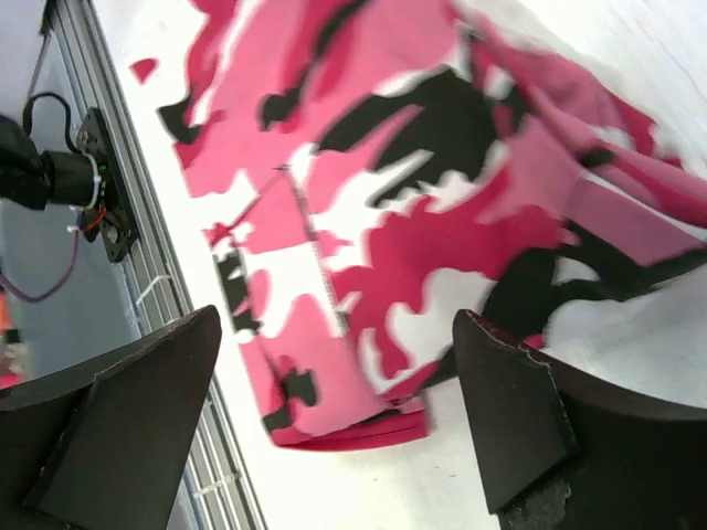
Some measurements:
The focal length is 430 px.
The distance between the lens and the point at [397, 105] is 216 mm.
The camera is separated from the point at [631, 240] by 151 mm.
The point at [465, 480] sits 243 mm from the camera.
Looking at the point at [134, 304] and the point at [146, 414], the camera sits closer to the point at [146, 414].
